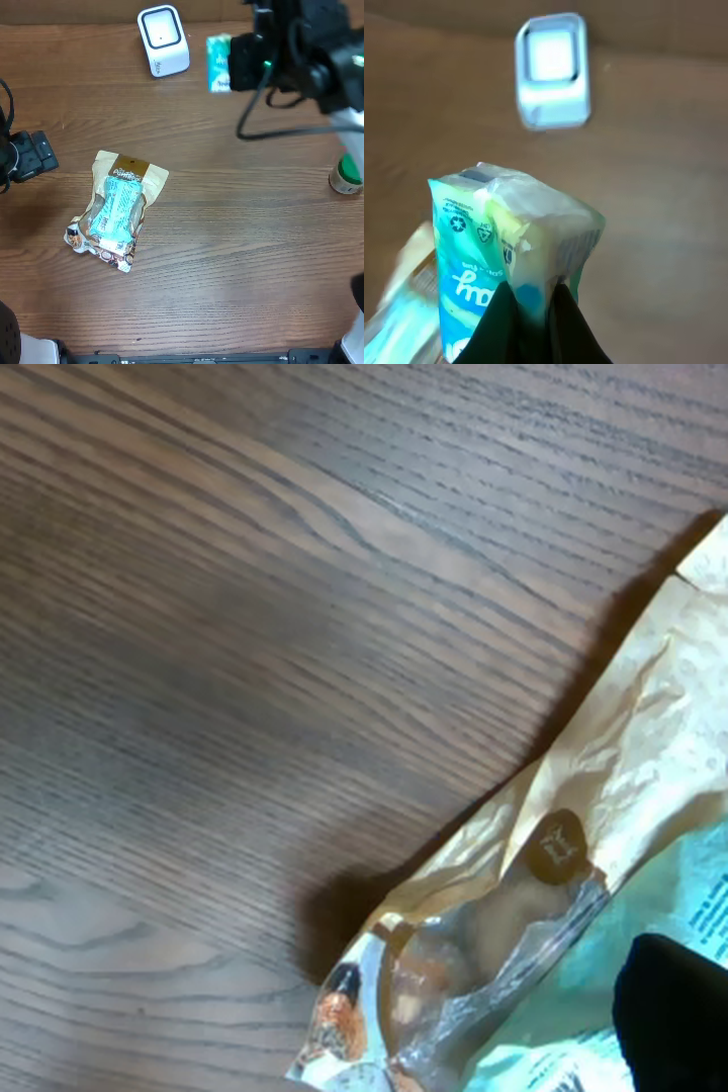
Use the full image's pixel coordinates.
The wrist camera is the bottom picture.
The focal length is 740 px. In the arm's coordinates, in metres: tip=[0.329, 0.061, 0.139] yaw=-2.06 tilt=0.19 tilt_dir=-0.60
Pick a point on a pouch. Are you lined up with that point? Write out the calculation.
Pouch: at (667, 862)
Going straight down, the gripper lands at: (248, 693)
Error right in the image ~ 0.117 m
Error up in the image ~ -0.036 m
Image right, in the arm's axes = (cos(yaw), sin(yaw)) = (cos(-2.06), sin(-2.06)) = (-0.470, -0.883)
Image up, in the arm's axes = (-sin(yaw), cos(yaw)) = (0.883, -0.470)
Move = error right * image right + error up * image up = 0.117 * (-0.470, -0.883) + (-0.036) * (0.883, -0.470) = (-0.087, -0.086) m
Goal = tip + move = (0.329, 0.061) + (-0.087, -0.086) = (0.242, -0.025) m
Length of the move = sqrt((-0.087)**2 + (-0.086)**2) = 0.122 m
Lined up (within 0.02 m)? 0.122 >= 0.02, so no
